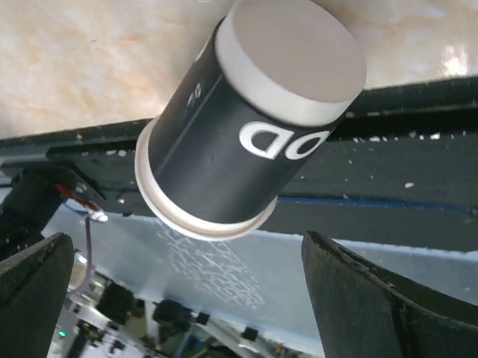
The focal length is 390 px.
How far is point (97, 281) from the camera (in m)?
1.00
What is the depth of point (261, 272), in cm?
46.4
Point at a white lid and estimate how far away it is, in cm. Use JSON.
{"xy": [287, 50], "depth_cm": 14.4}
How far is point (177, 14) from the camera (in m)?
0.21
